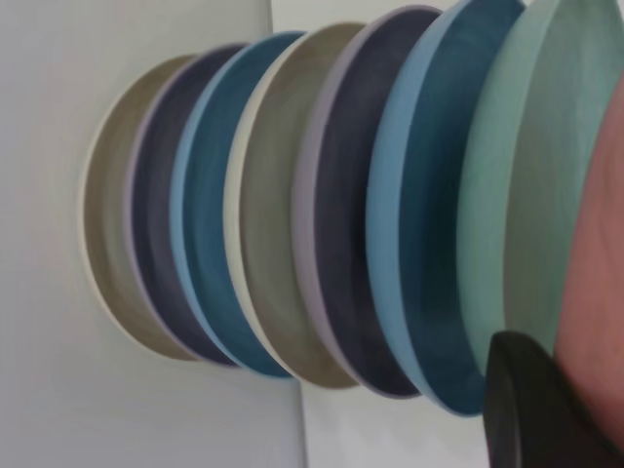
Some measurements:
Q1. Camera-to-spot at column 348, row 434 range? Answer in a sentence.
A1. The estimated depth of the spot at column 348, row 434 from the camera is 0.495 m.

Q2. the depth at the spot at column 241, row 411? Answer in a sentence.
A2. The z-distance from the camera to the spot at column 241, row 411 is 0.458 m.

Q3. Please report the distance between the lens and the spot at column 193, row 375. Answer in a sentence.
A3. The camera depth at the spot at column 193, row 375 is 0.414 m.

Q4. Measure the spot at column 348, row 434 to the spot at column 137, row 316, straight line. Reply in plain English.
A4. Straight-line distance, the spot at column 348, row 434 to the spot at column 137, row 316: 0.240 m.

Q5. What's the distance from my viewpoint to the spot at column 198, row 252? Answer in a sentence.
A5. Looking through the camera, the spot at column 198, row 252 is about 0.277 m away.

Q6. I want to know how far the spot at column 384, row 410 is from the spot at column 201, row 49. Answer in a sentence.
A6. Taking depth into account, the spot at column 384, row 410 and the spot at column 201, row 49 are 0.301 m apart.

